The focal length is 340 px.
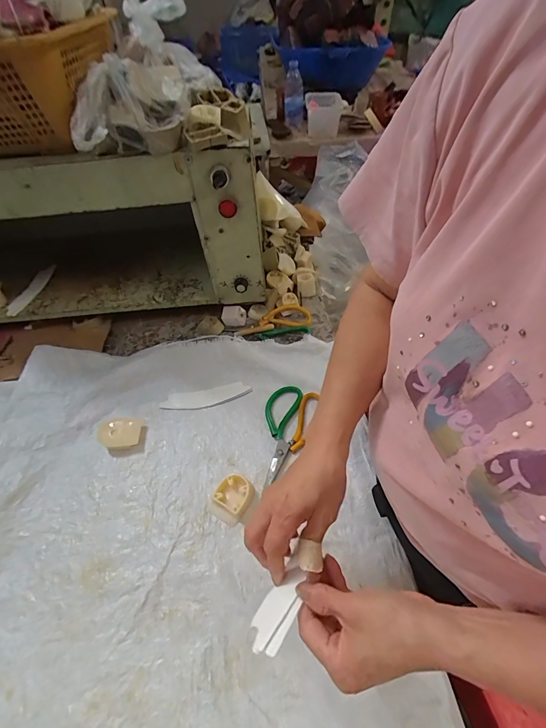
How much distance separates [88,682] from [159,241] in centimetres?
84.5

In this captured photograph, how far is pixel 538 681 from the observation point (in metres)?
0.213

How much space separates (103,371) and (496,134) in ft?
2.096

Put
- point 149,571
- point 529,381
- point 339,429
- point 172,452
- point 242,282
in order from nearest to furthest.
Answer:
point 529,381 → point 339,429 → point 149,571 → point 172,452 → point 242,282

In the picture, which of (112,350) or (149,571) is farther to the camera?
(112,350)

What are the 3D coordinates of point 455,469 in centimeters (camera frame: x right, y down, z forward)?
(11.3, 6.5, 21.3)

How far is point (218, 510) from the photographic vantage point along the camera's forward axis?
48.4 centimetres

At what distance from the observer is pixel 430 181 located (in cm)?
22.6

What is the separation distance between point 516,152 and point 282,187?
2.632m

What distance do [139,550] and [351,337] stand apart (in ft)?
1.294

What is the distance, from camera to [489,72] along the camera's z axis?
0.183 meters

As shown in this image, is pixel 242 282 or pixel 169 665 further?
pixel 242 282

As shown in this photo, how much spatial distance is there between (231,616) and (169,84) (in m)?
0.680

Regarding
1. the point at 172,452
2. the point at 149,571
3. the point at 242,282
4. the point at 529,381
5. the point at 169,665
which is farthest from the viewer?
the point at 242,282

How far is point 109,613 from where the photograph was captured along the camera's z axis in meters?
0.418

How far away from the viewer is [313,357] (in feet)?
2.097

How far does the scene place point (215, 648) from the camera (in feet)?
1.288

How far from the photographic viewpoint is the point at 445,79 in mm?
208

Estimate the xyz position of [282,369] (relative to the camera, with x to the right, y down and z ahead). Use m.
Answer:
(0.018, 0.010, 0.629)

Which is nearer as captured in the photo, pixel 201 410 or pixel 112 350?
pixel 201 410

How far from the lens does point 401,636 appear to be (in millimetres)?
241

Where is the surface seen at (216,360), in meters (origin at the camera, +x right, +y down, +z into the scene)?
(-0.105, -0.006, 0.638)

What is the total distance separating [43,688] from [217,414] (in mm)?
377
